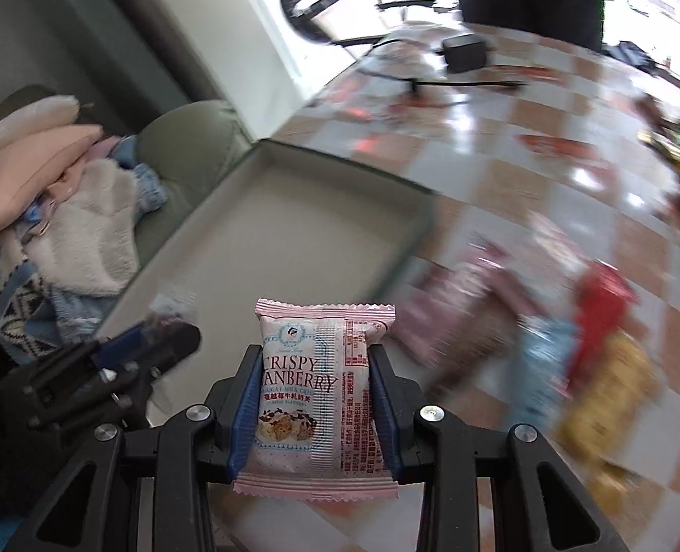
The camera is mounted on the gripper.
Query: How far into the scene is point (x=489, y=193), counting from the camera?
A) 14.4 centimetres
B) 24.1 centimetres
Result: B) 24.1 centimetres
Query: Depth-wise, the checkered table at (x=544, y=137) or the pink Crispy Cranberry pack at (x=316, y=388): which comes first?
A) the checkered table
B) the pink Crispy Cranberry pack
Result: B) the pink Crispy Cranberry pack
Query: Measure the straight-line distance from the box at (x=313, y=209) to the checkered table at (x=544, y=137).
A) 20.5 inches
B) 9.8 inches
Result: B) 9.8 inches
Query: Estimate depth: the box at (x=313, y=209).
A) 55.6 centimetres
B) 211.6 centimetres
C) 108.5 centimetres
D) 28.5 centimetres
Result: D) 28.5 centimetres
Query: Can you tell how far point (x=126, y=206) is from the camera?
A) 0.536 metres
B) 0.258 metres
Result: A) 0.536 metres
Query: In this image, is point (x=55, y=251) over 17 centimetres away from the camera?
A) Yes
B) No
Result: A) Yes
